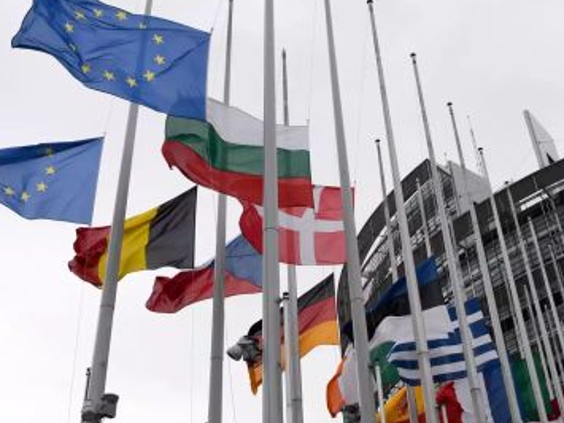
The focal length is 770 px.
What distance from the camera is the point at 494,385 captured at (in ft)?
68.7

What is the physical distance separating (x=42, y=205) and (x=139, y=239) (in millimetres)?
2030

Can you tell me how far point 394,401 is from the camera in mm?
23825

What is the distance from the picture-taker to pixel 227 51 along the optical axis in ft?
54.2

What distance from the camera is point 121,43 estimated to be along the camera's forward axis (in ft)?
46.0

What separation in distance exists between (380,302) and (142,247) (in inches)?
256

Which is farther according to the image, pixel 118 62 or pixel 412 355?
pixel 412 355

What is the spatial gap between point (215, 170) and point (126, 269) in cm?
288

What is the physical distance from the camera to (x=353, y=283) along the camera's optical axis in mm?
12650

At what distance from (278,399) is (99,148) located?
6575mm

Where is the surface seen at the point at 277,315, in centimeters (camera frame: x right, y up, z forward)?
(-6, -146, 1089)

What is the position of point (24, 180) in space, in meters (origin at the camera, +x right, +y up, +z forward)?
(-4.50, 0.54, 14.30)

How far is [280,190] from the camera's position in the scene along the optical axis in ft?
46.8

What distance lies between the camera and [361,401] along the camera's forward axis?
1171 cm

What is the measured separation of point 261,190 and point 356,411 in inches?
174

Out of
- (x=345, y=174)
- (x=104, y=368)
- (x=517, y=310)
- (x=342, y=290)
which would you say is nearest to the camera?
(x=104, y=368)

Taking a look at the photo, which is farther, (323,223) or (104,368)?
(323,223)

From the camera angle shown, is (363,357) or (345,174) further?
(345,174)

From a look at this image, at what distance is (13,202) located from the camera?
556 inches

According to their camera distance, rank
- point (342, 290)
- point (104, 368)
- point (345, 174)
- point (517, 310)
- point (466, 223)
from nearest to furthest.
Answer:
point (104, 368), point (345, 174), point (517, 310), point (466, 223), point (342, 290)

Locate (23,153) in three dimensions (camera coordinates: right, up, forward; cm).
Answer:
(-455, 103, 1437)

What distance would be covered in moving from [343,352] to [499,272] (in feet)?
127

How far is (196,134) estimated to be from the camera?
1420cm
